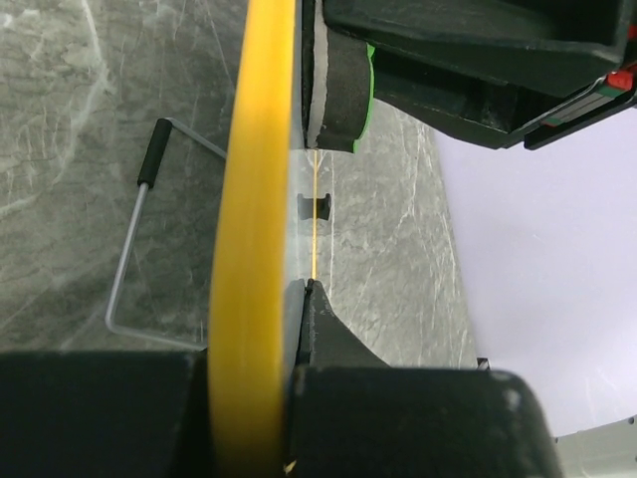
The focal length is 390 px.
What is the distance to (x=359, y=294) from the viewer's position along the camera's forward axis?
44.7cm

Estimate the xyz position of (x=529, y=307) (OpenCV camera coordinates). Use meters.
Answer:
(0.409, 0.127, 0.746)

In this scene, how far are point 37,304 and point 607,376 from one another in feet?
2.793

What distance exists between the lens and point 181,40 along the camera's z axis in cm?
29.5

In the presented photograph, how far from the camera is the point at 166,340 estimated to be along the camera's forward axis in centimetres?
24.9

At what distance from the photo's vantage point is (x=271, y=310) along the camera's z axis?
0.175 ft

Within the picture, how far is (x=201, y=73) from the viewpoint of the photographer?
0.307 meters

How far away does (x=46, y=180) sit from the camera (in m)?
0.209

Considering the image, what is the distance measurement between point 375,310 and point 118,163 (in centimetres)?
32.8

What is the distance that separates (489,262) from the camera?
0.775 metres

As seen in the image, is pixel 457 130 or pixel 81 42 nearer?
pixel 457 130

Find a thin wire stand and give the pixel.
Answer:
(126, 255)

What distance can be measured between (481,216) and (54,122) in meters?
0.728

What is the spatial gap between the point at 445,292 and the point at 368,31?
0.619 m

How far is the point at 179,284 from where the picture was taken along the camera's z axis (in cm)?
26.5

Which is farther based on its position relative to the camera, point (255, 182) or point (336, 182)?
point (336, 182)

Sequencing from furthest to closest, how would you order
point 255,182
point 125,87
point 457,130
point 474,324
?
point 474,324, point 125,87, point 457,130, point 255,182

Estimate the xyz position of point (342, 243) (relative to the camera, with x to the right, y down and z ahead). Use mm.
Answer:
(29, 2, 435)
